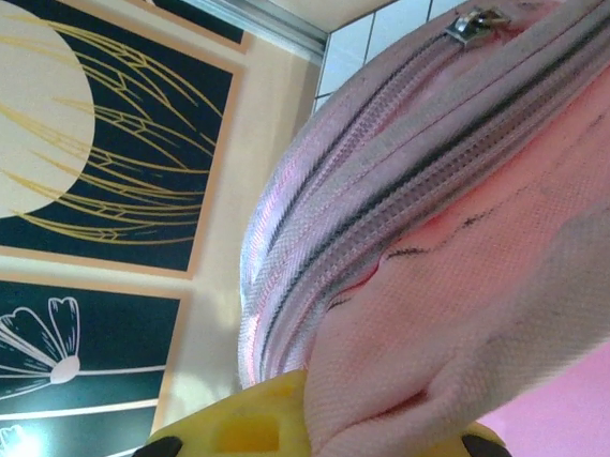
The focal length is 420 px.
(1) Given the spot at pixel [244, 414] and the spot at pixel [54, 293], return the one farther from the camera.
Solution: The spot at pixel [54, 293]
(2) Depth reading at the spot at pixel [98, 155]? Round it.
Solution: ~22 inches
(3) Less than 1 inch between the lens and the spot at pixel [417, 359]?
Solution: No
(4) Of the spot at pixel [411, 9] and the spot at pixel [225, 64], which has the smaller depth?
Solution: The spot at pixel [411, 9]
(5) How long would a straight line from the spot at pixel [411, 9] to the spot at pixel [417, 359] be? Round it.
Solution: ~20 inches
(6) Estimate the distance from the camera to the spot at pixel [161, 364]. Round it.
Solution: ~25 inches
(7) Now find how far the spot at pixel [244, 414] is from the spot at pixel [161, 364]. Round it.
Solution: ~25 inches
